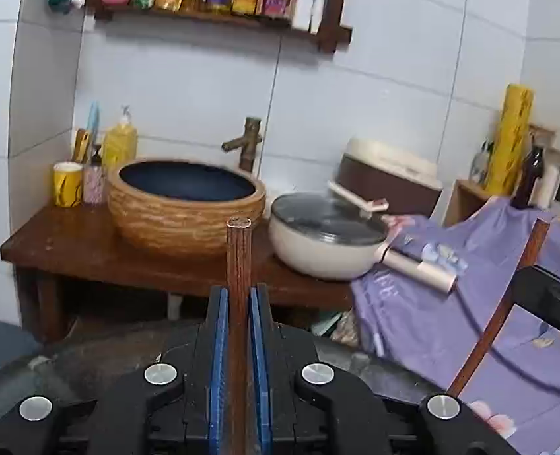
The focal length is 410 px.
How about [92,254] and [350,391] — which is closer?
[350,391]

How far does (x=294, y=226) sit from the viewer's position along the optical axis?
0.873 m

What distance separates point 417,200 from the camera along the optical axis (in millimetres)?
1075

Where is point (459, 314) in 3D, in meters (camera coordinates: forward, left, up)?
(0.835, -0.405, -0.200)

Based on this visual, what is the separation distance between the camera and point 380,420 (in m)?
0.070

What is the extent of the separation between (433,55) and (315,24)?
422 mm

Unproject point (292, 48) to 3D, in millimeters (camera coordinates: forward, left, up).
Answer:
(1110, -45, 522)

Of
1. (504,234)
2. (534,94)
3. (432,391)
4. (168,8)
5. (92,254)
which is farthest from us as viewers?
(534,94)

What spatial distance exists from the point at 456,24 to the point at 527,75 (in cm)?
33.5

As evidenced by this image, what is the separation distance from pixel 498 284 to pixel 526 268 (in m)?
0.875

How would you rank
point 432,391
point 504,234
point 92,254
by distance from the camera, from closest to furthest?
1. point 432,391
2. point 92,254
3. point 504,234

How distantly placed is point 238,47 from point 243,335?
1.117m

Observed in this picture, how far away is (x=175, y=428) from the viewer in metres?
0.072

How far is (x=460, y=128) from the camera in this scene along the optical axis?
127.4 centimetres

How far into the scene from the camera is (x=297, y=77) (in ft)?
3.751

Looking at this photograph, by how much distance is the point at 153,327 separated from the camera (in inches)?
25.22

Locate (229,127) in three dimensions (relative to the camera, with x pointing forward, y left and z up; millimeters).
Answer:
(1171, 148, 295)

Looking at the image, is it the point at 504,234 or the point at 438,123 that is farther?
the point at 438,123

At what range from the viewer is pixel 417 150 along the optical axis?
1.283 metres

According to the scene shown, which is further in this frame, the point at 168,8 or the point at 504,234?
the point at 504,234

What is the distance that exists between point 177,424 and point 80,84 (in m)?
1.229

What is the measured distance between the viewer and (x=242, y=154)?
1120 mm

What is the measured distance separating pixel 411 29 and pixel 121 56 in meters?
0.904
